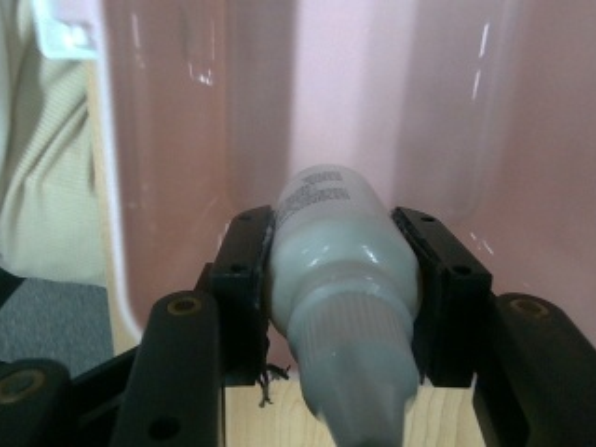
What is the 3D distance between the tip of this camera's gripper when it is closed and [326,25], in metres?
0.14

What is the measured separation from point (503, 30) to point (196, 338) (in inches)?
8.43

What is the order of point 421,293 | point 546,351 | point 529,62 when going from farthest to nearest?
point 529,62
point 421,293
point 546,351

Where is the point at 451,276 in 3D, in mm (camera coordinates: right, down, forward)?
(28, 10, 74)

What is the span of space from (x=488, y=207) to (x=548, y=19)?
9.7 centimetres

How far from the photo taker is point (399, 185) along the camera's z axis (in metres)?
0.23

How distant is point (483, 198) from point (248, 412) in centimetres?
21.1

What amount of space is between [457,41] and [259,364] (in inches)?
7.58

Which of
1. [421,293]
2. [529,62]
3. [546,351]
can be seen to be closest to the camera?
[546,351]

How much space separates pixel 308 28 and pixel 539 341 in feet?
0.60

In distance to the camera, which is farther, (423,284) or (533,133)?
(533,133)

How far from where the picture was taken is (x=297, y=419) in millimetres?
287

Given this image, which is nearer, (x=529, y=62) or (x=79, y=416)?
(x=79, y=416)

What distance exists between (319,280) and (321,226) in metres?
0.01

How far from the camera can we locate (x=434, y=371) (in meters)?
0.08

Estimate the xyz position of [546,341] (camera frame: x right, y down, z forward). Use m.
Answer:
(0.038, 0.018, 0.062)

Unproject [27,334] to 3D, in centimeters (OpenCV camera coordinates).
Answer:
(-69.4, 28.4, 102.0)

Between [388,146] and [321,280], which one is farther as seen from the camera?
[388,146]

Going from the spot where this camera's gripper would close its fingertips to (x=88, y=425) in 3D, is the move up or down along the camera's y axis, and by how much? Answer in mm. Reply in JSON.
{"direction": "down", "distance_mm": 24}

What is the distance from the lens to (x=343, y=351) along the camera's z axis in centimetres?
6.1

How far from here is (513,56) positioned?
20.4 cm

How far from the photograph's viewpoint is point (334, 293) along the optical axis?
7.0cm

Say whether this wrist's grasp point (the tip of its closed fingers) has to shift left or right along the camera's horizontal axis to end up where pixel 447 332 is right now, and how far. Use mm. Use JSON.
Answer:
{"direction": "right", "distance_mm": 21}

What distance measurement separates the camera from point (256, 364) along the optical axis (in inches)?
3.10

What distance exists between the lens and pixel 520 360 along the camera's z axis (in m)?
0.06

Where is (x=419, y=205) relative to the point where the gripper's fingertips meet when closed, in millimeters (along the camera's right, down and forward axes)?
(63, -17, 120)

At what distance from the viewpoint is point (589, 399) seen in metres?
0.05
